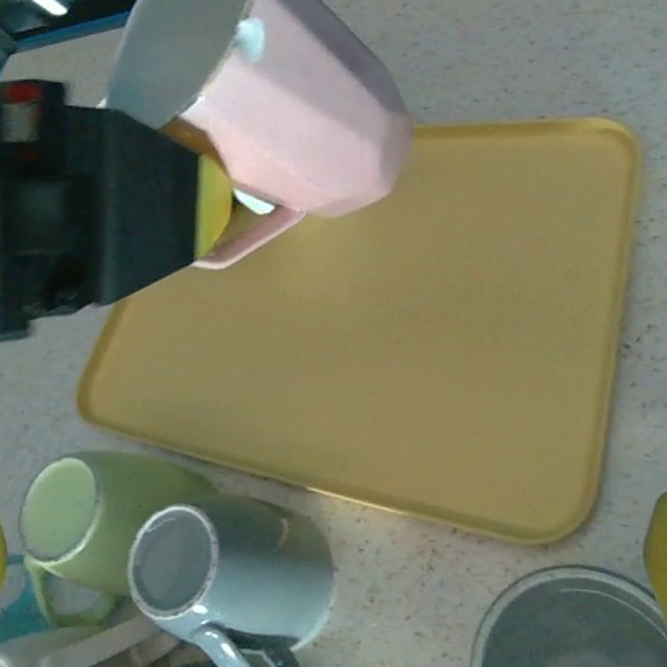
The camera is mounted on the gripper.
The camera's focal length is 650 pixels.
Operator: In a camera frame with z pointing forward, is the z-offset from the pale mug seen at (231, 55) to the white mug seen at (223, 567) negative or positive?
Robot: positive
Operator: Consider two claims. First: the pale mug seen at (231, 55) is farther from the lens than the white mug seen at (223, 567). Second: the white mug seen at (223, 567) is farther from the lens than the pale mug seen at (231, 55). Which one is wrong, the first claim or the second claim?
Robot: the first claim
